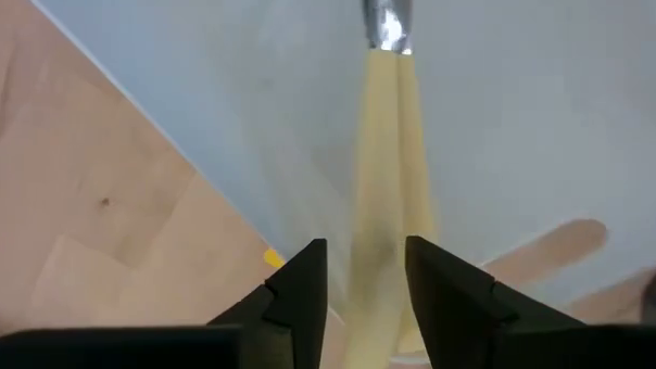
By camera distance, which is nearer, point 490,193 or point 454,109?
point 454,109

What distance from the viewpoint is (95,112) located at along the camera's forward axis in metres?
0.173

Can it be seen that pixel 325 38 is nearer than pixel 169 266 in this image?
Yes

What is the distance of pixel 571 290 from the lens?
0.767 feet

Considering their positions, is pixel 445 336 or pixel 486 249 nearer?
pixel 445 336

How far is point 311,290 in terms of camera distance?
7.4cm

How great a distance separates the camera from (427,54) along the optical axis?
157 mm

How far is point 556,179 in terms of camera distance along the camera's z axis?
0.626ft

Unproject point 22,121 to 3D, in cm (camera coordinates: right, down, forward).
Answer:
(-15.1, -3.1, 17.4)

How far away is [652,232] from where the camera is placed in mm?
211

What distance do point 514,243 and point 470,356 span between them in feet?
0.560

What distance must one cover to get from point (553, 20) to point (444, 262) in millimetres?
131

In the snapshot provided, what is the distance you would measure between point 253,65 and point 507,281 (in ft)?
0.671

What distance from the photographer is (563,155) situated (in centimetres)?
18.3

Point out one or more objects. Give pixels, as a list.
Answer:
- knife [385, 211]

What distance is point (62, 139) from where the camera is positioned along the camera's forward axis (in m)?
0.179

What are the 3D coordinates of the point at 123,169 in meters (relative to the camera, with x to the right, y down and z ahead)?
(-0.110, -0.008, 0.188)

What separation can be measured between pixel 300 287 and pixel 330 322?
7.26 inches
